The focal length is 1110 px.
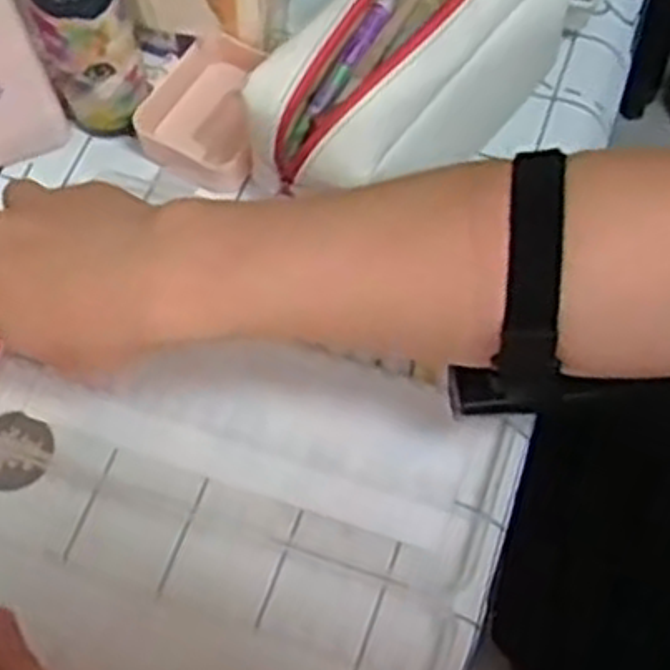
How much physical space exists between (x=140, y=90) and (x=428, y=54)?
0.175 metres

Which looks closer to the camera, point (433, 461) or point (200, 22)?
point (433, 461)

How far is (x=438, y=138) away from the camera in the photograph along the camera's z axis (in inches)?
24.38

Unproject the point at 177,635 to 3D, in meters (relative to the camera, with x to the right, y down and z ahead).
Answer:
(-0.072, 0.138, 0.509)

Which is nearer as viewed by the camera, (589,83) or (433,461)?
(433,461)

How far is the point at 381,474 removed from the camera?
0.536 metres

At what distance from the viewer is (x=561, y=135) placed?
2.092ft

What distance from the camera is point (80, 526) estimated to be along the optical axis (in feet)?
1.739

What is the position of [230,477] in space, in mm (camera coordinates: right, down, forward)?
(-51, 69, 539)

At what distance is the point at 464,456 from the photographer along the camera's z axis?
539 millimetres

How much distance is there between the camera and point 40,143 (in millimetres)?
620

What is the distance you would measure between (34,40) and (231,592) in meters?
0.296

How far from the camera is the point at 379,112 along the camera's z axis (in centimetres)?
52.5

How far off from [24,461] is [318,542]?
150mm

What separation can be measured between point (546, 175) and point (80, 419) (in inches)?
10.51

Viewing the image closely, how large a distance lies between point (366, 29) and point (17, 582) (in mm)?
348

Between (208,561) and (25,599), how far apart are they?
3.37 inches

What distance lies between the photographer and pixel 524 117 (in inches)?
24.93

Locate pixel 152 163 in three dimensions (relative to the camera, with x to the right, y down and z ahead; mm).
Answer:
(-103, -97, 621)

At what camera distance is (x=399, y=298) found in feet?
1.405

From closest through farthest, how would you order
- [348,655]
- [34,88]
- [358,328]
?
[358,328] < [348,655] < [34,88]

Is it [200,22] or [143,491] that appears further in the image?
[200,22]

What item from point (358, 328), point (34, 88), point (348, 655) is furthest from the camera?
point (34, 88)
